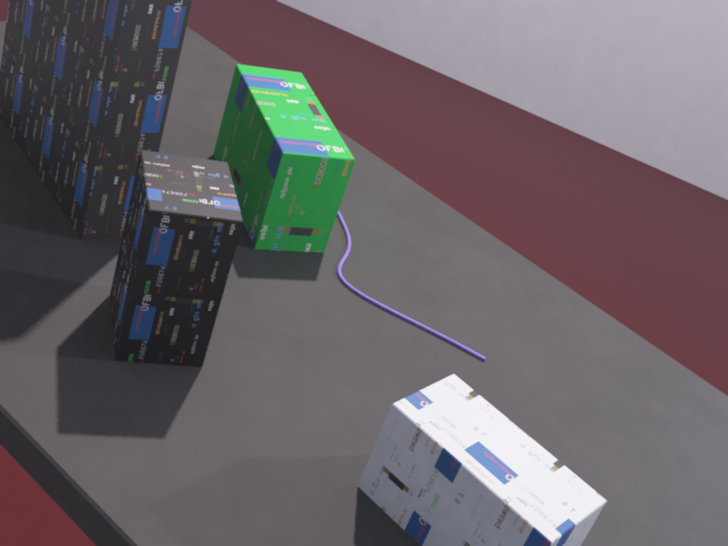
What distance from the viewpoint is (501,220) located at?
313.2cm

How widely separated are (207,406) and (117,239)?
201mm

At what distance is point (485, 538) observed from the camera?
64.8 cm

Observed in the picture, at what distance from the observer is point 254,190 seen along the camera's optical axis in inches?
36.23

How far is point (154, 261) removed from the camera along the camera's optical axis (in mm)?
703

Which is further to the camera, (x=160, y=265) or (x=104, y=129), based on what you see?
(x=104, y=129)

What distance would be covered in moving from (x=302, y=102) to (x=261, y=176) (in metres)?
0.090

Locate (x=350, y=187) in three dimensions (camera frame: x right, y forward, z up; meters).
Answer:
(-0.013, 1.060, 0.086)

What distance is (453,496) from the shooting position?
2.159 feet

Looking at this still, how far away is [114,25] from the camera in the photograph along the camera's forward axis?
2.490 ft

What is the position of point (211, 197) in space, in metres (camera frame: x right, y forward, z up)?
(-0.103, 0.712, 0.051)

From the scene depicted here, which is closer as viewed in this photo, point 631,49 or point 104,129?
point 104,129

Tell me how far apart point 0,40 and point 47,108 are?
268mm

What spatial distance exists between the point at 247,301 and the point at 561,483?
309mm

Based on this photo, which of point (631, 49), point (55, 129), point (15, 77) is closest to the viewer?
point (55, 129)

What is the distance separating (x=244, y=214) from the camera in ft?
3.087

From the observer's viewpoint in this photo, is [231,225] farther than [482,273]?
No

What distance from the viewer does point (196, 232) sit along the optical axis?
2.284 ft

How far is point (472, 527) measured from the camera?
0.653 metres

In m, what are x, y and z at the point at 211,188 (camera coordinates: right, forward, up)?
(-0.104, 0.722, 0.058)

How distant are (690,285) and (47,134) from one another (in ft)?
8.517

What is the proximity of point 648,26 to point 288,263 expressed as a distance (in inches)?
119.34

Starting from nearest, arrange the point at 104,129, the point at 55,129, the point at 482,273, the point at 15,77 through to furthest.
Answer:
the point at 104,129
the point at 55,129
the point at 15,77
the point at 482,273
